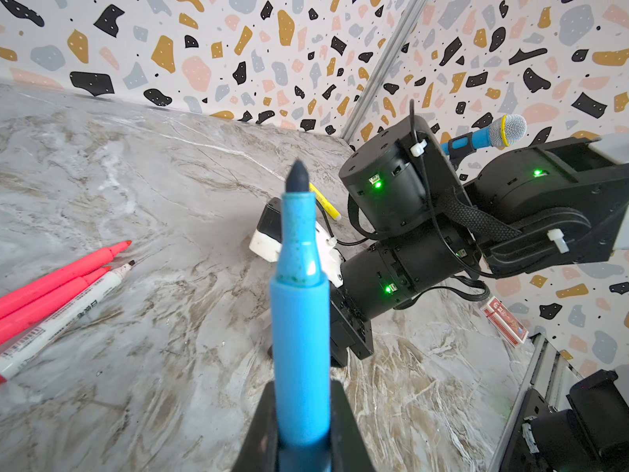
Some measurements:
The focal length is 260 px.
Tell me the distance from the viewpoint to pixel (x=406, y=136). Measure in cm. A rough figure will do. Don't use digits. eighteen centimetres
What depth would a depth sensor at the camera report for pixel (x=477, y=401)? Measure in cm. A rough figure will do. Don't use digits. thirty-nine centimetres
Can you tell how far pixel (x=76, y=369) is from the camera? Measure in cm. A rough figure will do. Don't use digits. twenty centimetres
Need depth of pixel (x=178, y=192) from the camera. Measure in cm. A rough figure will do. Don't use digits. thirty-eight centimetres
